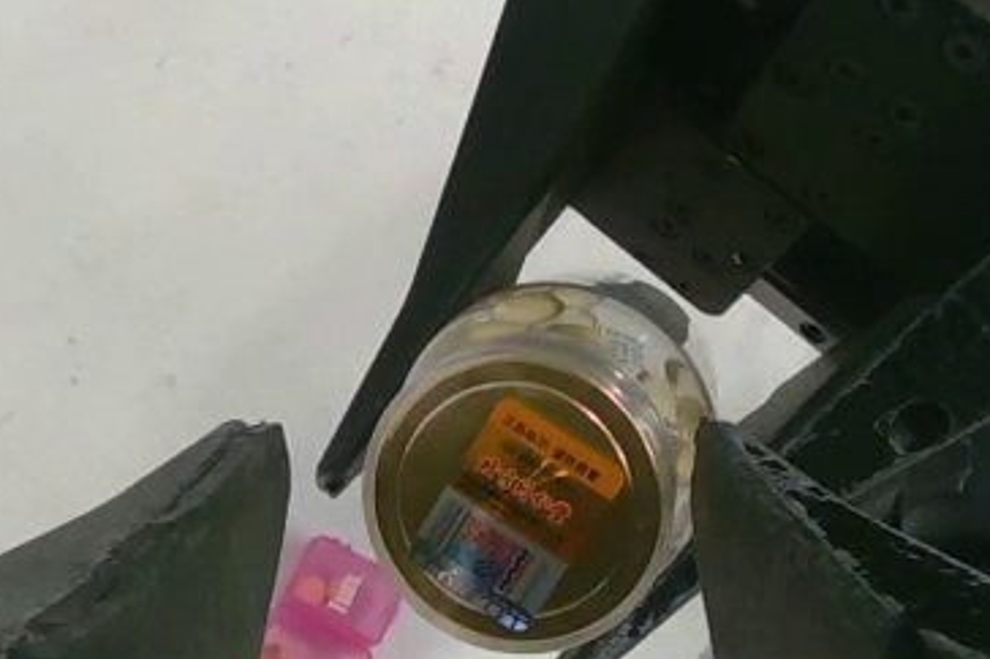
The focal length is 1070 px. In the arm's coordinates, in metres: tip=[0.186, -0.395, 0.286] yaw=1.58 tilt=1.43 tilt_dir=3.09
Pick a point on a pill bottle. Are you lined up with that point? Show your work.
Pill bottle: pixel (526, 477)
Going straight down, the gripper lands at: (483, 442)
Gap right in the picture ≈ 0.001 m
Gap up in the picture ≈ -0.011 m
Picture right, in the arm's axes = (cos(yaw), sin(yaw)) = (cos(1.58), sin(1.58)) = (-0.009, 1.000)
Picture up, in the arm's axes = (-sin(yaw), cos(yaw)) = (-1.000, -0.009)
Move = gap right × picture right + gap up × picture up = 0.001 × (-0.009, 1.000) + (-0.011) × (-1.000, -0.009) = (0.011, 0.001) m
Goal = tip + move = (0.186, -0.395) + (0.011, 0.001) = (0.197, -0.394) m
Length of the move = √(0.011² + 0.001²) = 0.011 m
Lined up (within 0.02 m)? 0.011 < 0.02, so yes
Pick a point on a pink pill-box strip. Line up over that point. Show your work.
Pink pill-box strip: pixel (333, 616)
Going straight down, the gripper lands at: (483, 442)
Gap right in the picture ≈ 0.034 m (measured in the arm's xy plane; from this camera angle, the point appears left of the landing spot)
Gap up in the picture ≈ 0.040 m (measured in the arm's xy plane; from this camera angle, the point appears below the landing spot)
Picture right, in the arm's axes = (cos(yaw), sin(yaw)) = (cos(1.58), sin(1.58)) = (-0.009, 1.000)
Picture up, in the arm's axes = (-sin(yaw), cos(yaw)) = (-1.000, -0.009)
Move = gap right × picture right + gap up × picture up = 0.034 × (-0.009, 1.000) + 0.040 × (-1.000, -0.009) = (-0.040, 0.034) m
Goal = tip + move = (0.186, -0.395) + (-0.040, 0.034) = (0.146, -0.361) m
Length of the move = √((-0.040)² + 0.034²) = 0.052 m
Lined up before moving (within 0.02 m)? 0.052 ≥ 0.02, so no
